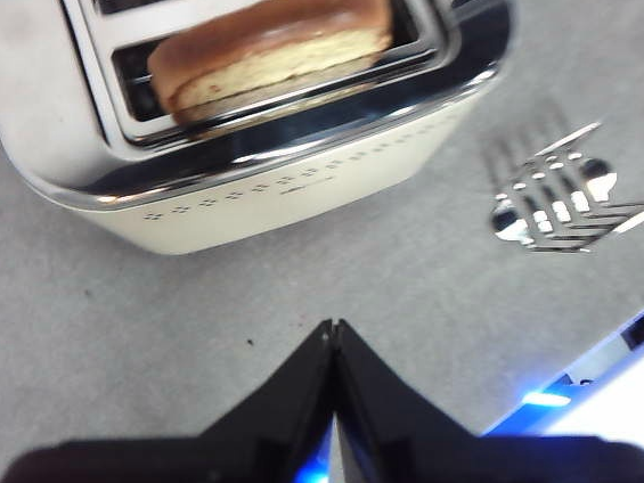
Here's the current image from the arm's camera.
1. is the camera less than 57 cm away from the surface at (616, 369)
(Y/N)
Y
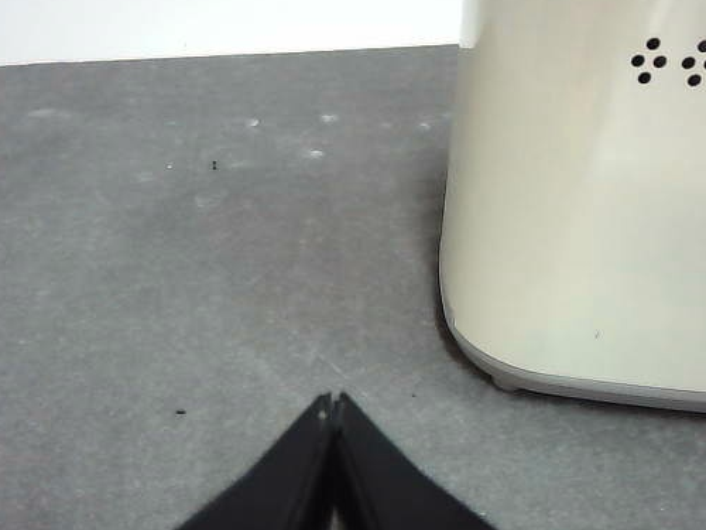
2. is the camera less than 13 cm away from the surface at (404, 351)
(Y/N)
N
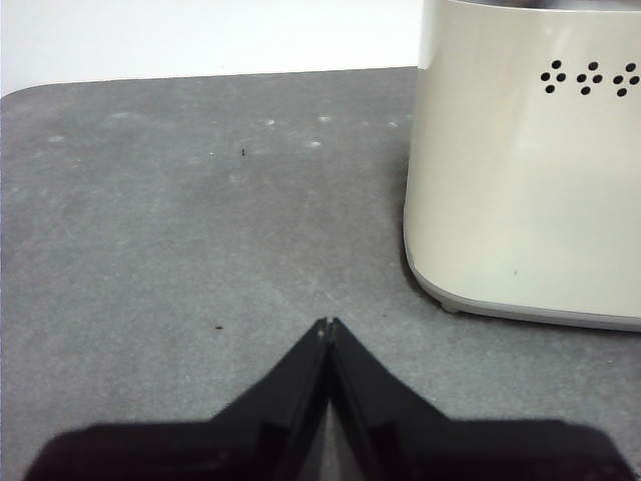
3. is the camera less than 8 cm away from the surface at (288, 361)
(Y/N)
N
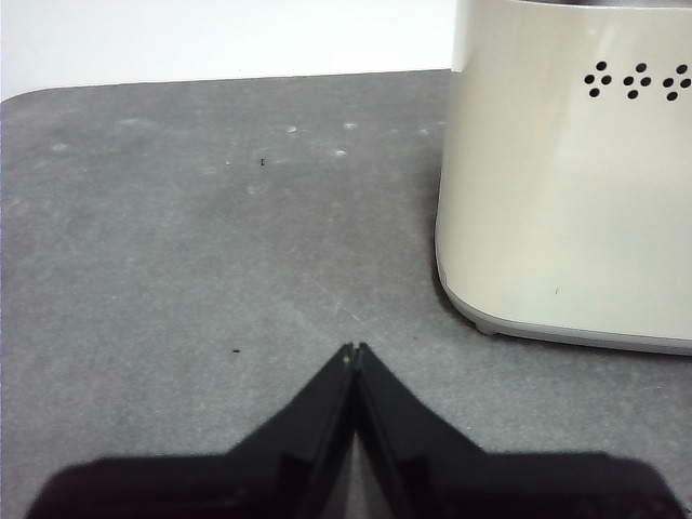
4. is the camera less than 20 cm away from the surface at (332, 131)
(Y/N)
N
